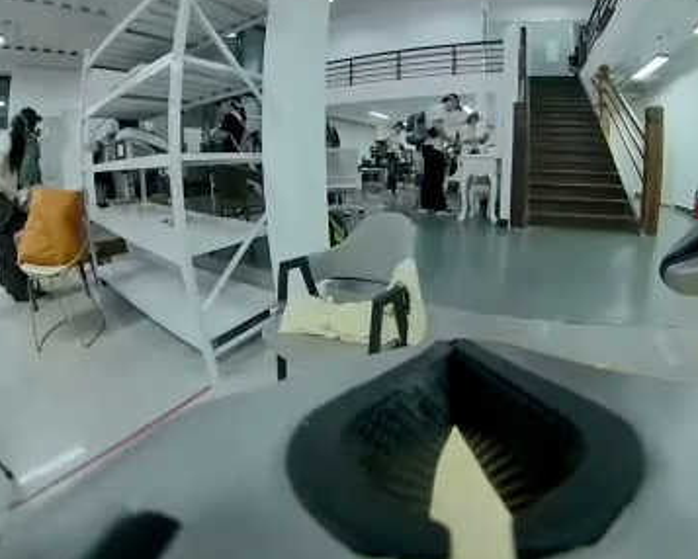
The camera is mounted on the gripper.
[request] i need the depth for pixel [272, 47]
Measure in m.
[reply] 1.258
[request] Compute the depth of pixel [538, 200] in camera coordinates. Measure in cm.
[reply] 284.3
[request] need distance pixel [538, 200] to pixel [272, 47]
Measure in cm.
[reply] 309.3
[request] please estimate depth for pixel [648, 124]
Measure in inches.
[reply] 62.1
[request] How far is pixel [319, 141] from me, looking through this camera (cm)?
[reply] 150.9
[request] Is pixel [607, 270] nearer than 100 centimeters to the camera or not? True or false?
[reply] false
